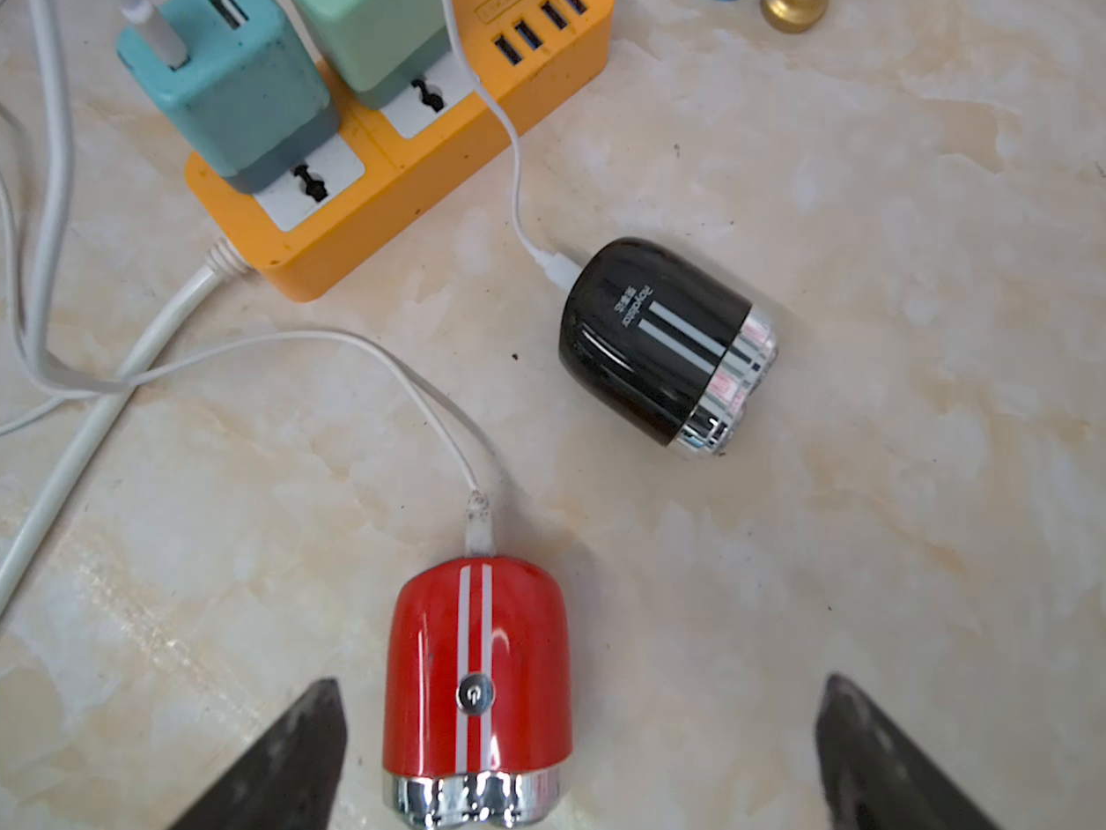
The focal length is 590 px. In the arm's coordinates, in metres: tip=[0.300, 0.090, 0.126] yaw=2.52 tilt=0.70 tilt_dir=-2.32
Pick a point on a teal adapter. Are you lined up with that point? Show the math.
Teal adapter: at (221, 77)
Spot straight below the gripper: (552, 631)
Offset right in the picture ~ -0.092 m
Offset up in the picture ~ 0.136 m
Picture right, in the arm's axes = (cos(yaw), sin(yaw)) = (cos(2.52), sin(2.52)) = (-0.813, 0.582)
Picture up, in the arm's axes = (-sin(yaw), cos(yaw)) = (-0.582, -0.813)
Move = offset right * picture right + offset up * picture up = -0.092 * (-0.813, 0.582) + 0.136 * (-0.582, -0.813) = (-0.004, -0.164) m
Goal = tip + move = (0.300, 0.090) + (-0.004, -0.164) = (0.296, -0.074) m
Length of the move = sqrt((-0.004)**2 + (-0.164)**2) = 0.164 m
Lined up (within 0.02 m)? 0.164 >= 0.02, so no
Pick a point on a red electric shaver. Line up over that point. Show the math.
Red electric shaver: at (478, 676)
Spot straight below the gripper: (552, 631)
Offset right in the picture ~ -0.022 m
Offset up in the picture ~ -0.010 m
Picture right, in the arm's axes = (cos(yaw), sin(yaw)) = (cos(2.52), sin(2.52)) = (-0.813, 0.582)
Picture up, in the arm's axes = (-sin(yaw), cos(yaw)) = (-0.582, -0.813)
Move = offset right * picture right + offset up * picture up = -0.022 * (-0.813, 0.582) + (-0.010) * (-0.582, -0.813) = (0.024, -0.005) m
Goal = tip + move = (0.300, 0.090) + (0.024, -0.005) = (0.324, 0.085) m
Length of the move = sqrt(0.024**2 + (-0.005)**2) = 0.025 m
Already lined up (within 0.02 m)? 0.025 >= 0.02, so no
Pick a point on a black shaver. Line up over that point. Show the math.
Black shaver: at (656, 336)
Spot straight below the gripper: (552, 631)
Offset right in the picture ~ 0.032 m
Offset up in the picture ~ 0.087 m
Picture right, in the arm's axes = (cos(yaw), sin(yaw)) = (cos(2.52), sin(2.52)) = (-0.813, 0.582)
Picture up, in the arm's axes = (-sin(yaw), cos(yaw)) = (-0.582, -0.813)
Move = offset right * picture right + offset up * picture up = 0.032 * (-0.813, 0.582) + 0.087 * (-0.582, -0.813) = (-0.077, -0.052) m
Goal = tip + move = (0.300, 0.090) + (-0.077, -0.052) = (0.223, 0.038) m
Length of the move = sqrt((-0.077)**2 + (-0.052)**2) = 0.093 m
Already lined up (within 0.02 m)? 0.093 >= 0.02, so no
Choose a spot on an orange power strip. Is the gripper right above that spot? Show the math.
Orange power strip: at (414, 197)
Spot straight below the gripper: (552, 631)
Offset right in the picture ~ -0.054 m
Offset up in the picture ~ 0.140 m
Picture right, in the arm's axes = (cos(yaw), sin(yaw)) = (cos(2.52), sin(2.52)) = (-0.813, 0.582)
Picture up, in the arm's axes = (-sin(yaw), cos(yaw)) = (-0.582, -0.813)
Move = offset right * picture right + offset up * picture up = -0.054 * (-0.813, 0.582) + 0.140 * (-0.582, -0.813) = (-0.038, -0.145) m
Goal = tip + move = (0.300, 0.090) + (-0.038, -0.145) = (0.262, -0.055) m
Length of the move = sqrt((-0.038)**2 + (-0.145)**2) = 0.150 m
Lined up (within 0.02 m)? 0.150 >= 0.02, so no
